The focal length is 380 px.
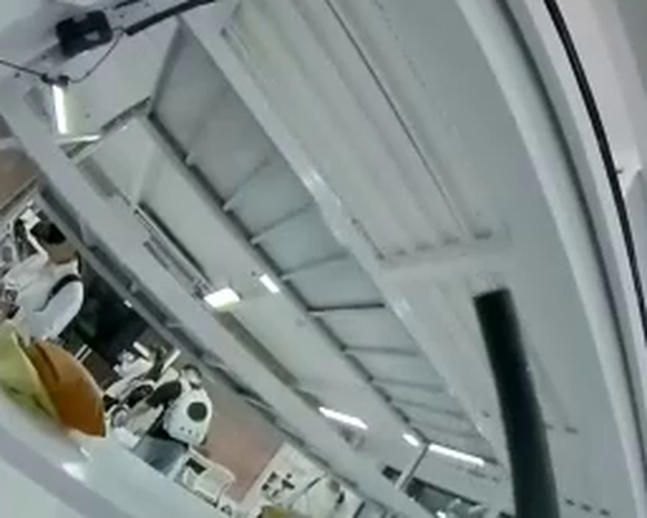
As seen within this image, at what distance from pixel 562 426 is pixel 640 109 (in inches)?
125.93

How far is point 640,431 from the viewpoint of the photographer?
193.1 cm

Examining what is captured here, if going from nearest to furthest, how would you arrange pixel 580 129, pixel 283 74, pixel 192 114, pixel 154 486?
1. pixel 154 486
2. pixel 192 114
3. pixel 580 129
4. pixel 283 74

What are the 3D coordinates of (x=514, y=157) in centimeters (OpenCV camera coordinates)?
(74.3, -46.0, 147.6)

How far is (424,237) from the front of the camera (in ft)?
8.12

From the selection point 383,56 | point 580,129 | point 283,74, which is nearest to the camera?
point 580,129

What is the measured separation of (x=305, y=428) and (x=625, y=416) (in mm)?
2295

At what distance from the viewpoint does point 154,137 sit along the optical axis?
1.44m

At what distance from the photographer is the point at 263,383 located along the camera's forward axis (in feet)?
2.85

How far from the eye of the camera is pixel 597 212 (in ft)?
5.02

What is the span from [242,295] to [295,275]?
12.940ft

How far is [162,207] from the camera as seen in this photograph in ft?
17.57

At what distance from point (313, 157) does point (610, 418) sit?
2.65 meters

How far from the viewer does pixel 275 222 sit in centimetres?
132.6

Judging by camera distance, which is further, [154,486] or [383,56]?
[383,56]

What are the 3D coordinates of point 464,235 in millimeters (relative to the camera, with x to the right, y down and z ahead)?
(819, -173, 2218)

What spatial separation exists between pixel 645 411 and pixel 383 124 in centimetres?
255.1

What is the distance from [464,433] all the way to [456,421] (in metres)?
0.11

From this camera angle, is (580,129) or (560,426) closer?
(580,129)

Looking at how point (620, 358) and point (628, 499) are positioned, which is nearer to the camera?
point (620, 358)

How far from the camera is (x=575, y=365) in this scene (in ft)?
5.84

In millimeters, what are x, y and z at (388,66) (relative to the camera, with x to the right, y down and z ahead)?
(273, -968, 1920)

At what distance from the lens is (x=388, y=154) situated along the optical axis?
2.29 meters
